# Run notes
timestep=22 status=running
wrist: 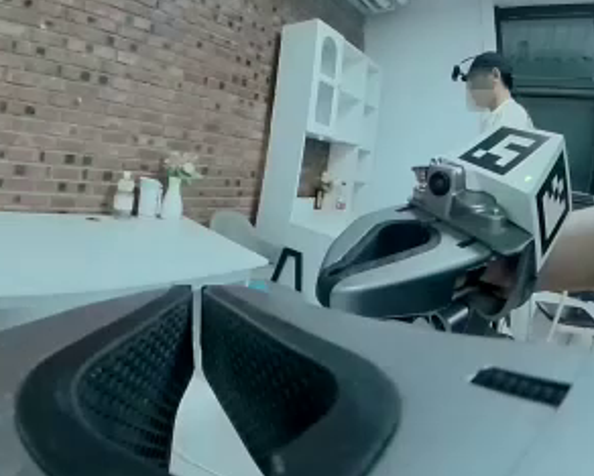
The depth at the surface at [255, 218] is 2.0 meters.
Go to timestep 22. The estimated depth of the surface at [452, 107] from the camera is 2.3 meters.
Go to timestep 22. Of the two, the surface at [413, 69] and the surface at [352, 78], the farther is the surface at [413, 69].
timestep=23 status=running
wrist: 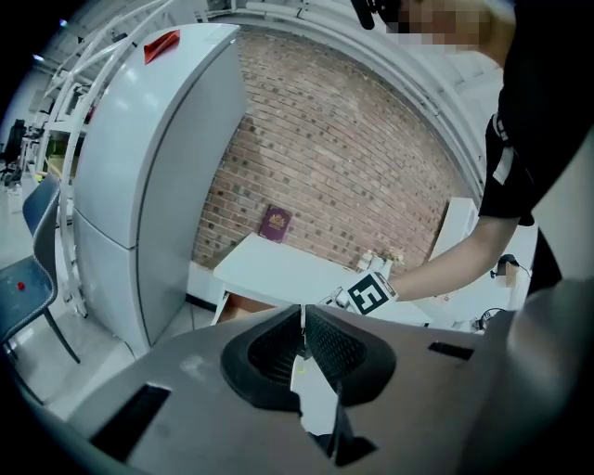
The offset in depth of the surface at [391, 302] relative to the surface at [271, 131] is -0.6 meters.
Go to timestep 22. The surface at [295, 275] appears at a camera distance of 1.7 meters.
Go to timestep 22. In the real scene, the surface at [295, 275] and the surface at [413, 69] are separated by 1.9 meters, point to point.
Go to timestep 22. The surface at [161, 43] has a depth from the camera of 1.1 meters.
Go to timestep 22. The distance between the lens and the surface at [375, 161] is 2.6 meters.
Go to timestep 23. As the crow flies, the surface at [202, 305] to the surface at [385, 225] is 1.6 meters.
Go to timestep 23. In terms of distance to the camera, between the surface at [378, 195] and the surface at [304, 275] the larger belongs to the surface at [378, 195].
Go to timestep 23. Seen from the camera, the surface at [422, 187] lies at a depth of 1.1 meters.
